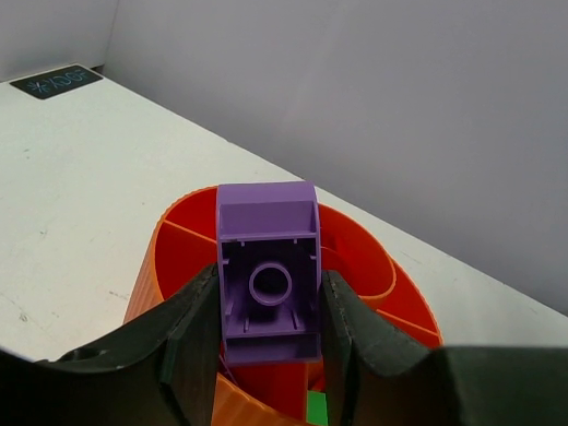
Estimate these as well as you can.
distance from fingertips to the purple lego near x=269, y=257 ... 20 mm
